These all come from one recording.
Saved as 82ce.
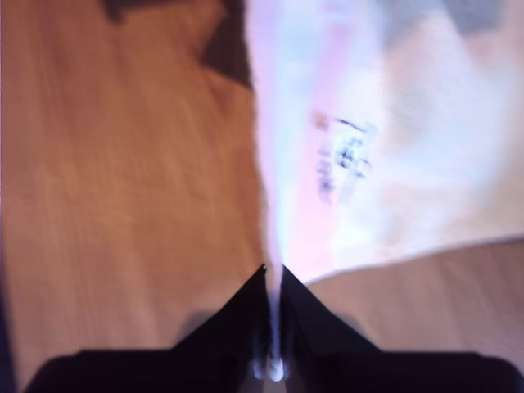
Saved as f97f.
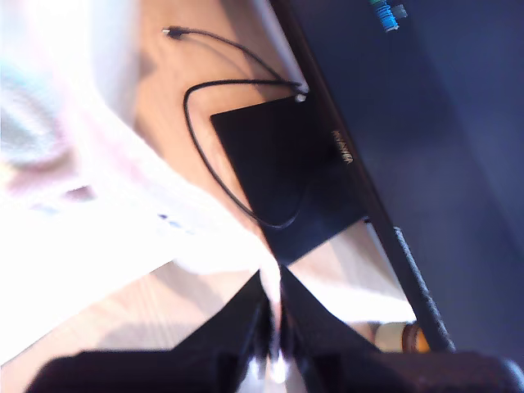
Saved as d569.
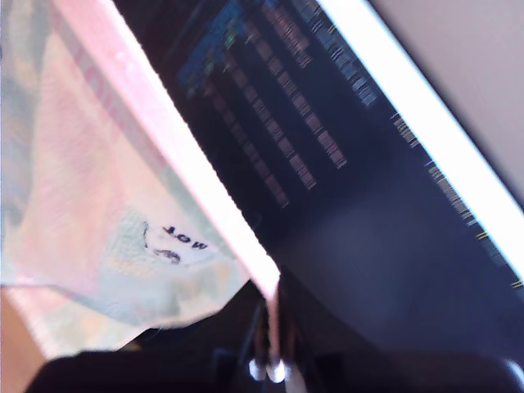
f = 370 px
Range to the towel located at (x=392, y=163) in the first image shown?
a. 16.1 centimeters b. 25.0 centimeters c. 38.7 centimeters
a
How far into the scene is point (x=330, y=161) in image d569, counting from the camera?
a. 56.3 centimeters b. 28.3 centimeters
b
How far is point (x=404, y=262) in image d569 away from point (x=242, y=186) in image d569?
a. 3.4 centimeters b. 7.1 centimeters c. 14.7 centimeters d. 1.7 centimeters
c
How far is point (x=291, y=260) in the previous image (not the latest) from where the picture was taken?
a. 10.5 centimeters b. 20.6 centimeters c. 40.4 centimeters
c
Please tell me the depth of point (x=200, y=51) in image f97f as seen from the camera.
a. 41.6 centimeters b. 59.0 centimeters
a
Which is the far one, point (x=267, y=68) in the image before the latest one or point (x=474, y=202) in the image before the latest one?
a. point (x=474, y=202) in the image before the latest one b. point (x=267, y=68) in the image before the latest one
b
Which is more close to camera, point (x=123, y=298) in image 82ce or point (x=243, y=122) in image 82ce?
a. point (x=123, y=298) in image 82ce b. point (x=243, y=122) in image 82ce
a
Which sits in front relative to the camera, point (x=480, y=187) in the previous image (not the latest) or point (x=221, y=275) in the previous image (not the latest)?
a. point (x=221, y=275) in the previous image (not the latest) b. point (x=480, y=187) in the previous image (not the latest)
b
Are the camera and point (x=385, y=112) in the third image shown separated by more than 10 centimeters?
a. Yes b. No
a
